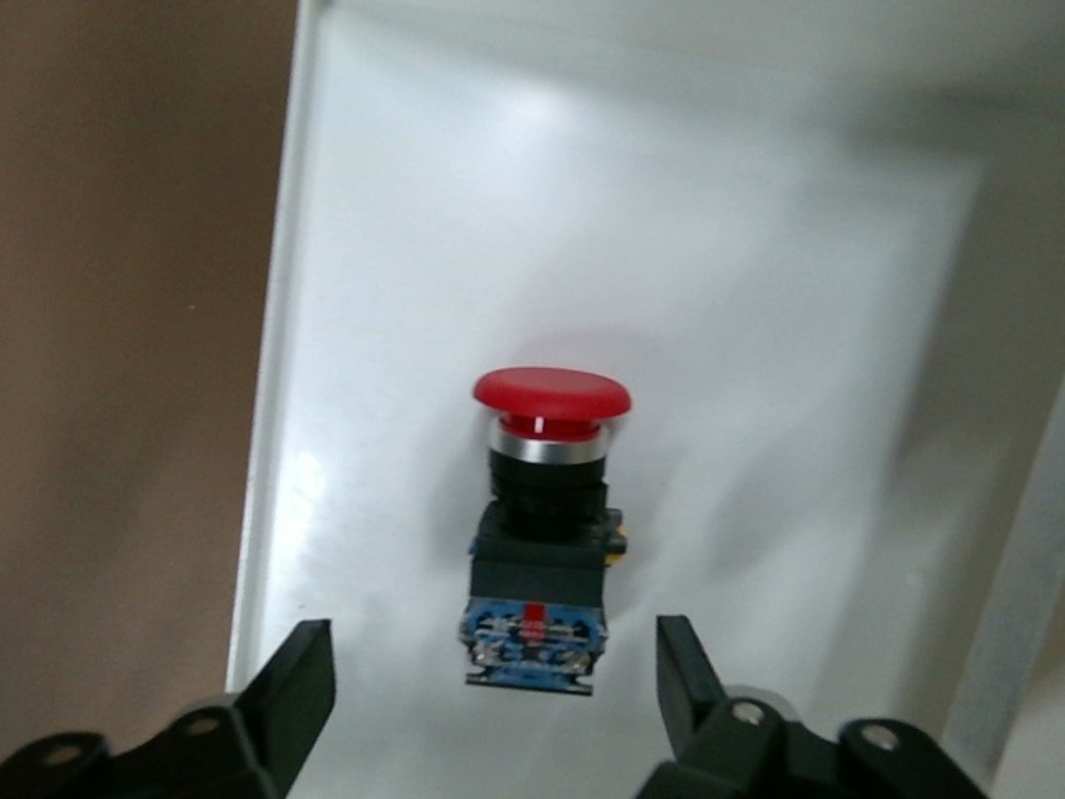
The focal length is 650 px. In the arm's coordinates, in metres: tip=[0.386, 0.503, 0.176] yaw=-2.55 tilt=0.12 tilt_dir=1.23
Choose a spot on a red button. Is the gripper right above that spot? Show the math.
Red button: pixel (546, 533)
Spot straight below the gripper: (500, 614)
Offset right in the picture ≈ 0.013 m
Offset up in the picture ≈ 0.023 m
Picture right, in the arm's axes = (cos(yaw), sin(yaw)) = (cos(-2.55), sin(-2.55)) = (-0.830, -0.558)
Picture up, in the arm's axes = (-sin(yaw), cos(yaw)) = (0.558, -0.830)
Move = offset right × picture right + offset up × picture up = 0.013 × (-0.830, -0.558) + 0.023 × (0.558, -0.830) = (0.002, -0.026) m
New position = tip + move = (0.386, 0.503) + (0.002, -0.026) = (0.388, 0.477) m
Distance to move = √(0.002² + (-0.026)²) = 0.026 m
Lined up (within 0.02 m)? 0.026 ≥ 0.02, so no
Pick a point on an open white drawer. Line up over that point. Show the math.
Open white drawer: pixel (782, 300)
Spot straight below the gripper: (500, 614)
Offset right in the picture ≈ 0.083 m
Offset up in the picture ≈ 0.082 m
Picture right, in the arm's axes = (cos(yaw), sin(yaw)) = (cos(-2.55), sin(-2.55)) = (-0.830, -0.558)
Picture up, in the arm's axes = (-sin(yaw), cos(yaw)) = (0.558, -0.830)
Move = offset right × picture right + offset up × picture up = 0.083 × (-0.830, -0.558) + 0.082 × (0.558, -0.830) = (-0.023, -0.114) m
New position = tip + move = (0.386, 0.503) + (-0.023, -0.114) = (0.363, 0.389) m
Distance to move = √((-0.023)² + (-0.114)²) = 0.116 m
Lined up before the move (within 0.02 m)? 0.116 ≥ 0.02, so no
